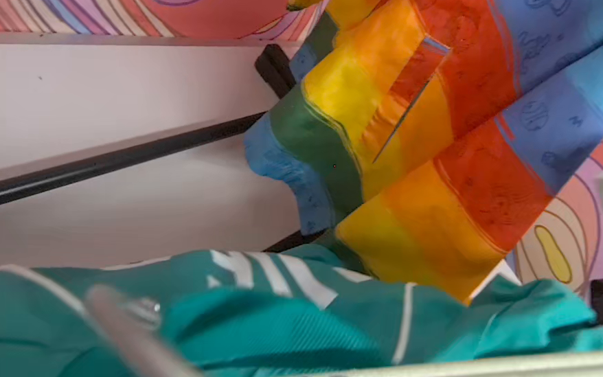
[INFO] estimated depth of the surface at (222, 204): 54.1 cm
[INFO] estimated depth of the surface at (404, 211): 39.2 cm
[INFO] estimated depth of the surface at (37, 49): 53.2 cm
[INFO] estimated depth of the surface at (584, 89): 28.3 cm
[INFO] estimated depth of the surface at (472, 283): 38.2 cm
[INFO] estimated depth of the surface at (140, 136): 53.9 cm
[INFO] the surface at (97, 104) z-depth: 53.2 cm
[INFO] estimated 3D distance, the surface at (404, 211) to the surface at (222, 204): 23.2 cm
